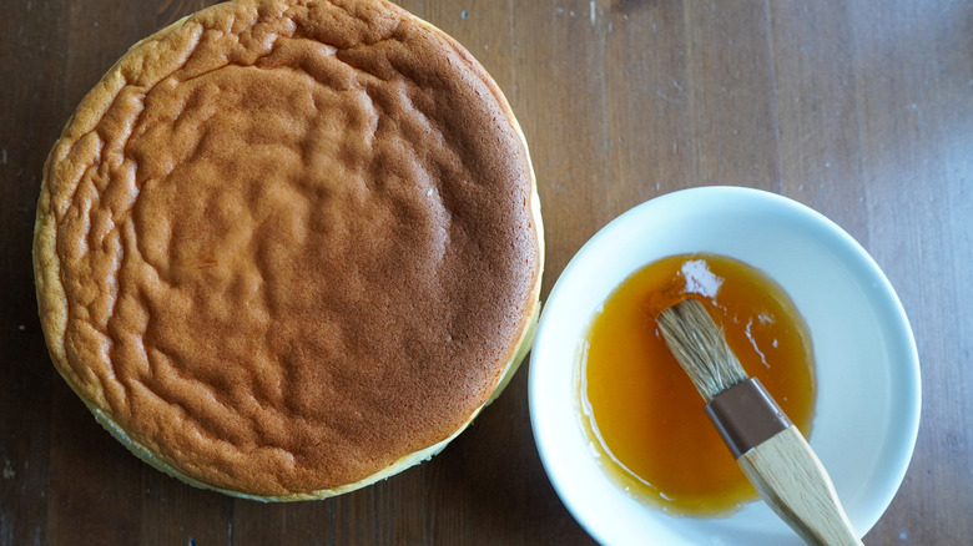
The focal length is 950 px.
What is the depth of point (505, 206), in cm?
35.9
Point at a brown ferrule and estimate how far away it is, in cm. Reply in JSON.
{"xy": [746, 415], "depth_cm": 35.8}
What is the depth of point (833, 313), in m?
0.378
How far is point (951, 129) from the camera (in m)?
0.432
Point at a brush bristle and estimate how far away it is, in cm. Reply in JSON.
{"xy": [700, 348], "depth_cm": 37.4}
